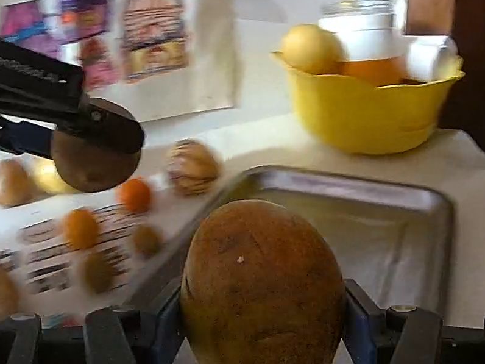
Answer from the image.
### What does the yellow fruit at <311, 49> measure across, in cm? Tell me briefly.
6 centimetres or so.

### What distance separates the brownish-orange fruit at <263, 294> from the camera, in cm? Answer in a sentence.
It's roughly 11 centimetres from the lens.

